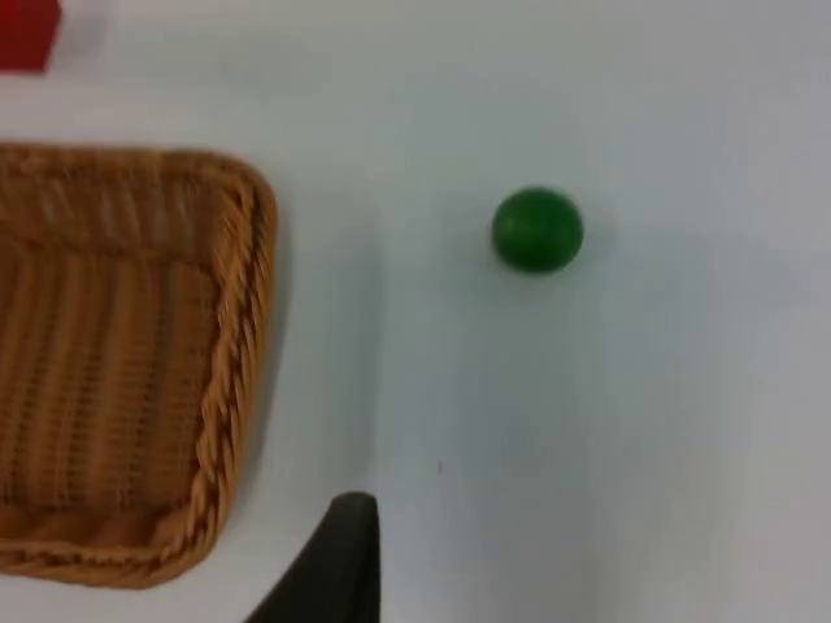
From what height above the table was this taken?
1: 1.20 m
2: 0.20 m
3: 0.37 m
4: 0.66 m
3
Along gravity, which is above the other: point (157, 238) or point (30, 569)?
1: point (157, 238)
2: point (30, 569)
2
